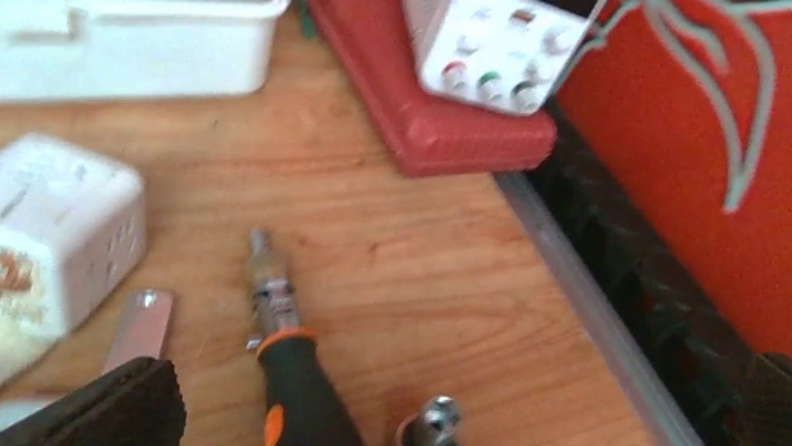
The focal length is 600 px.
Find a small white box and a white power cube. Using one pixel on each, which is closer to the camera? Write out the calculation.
Small white box: at (42, 43), depth ≈ 31.5 cm
White power cube: at (55, 207), depth ≈ 22.9 cm
Comparison: 22.9 < 31.5
Closer: white power cube
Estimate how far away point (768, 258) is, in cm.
34.1
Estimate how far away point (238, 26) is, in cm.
35.7
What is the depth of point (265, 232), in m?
0.311
